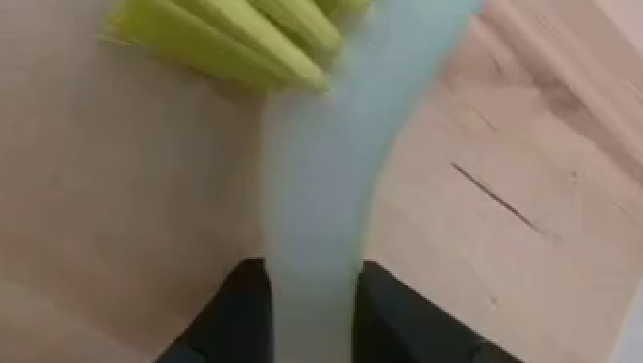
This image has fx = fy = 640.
Query: Give me the range from the camera to the yellow-green dish brush at (x=334, y=12).
A: 0.275 metres
B: 0.467 metres
C: 0.095 metres
D: 0.161 metres
Result: C
Query: Is point (x=569, y=65) nearer the camera than point (x=165, y=318), or is it the reverse?
A: point (x=165, y=318)
B: point (x=569, y=65)
Result: A
Query: Does point (x=496, y=18) or point (x=197, y=281) sit farther from the camera?
A: point (x=496, y=18)
B: point (x=197, y=281)
Result: A
Query: What is the depth value of point (x=420, y=185)?
A: 0.035 metres
B: 0.239 metres
C: 0.126 metres
D: 0.066 metres
Result: C
Query: How far into the scene is point (x=538, y=356), counting from the camera?
A: 0.216 metres
B: 0.146 metres
Result: B
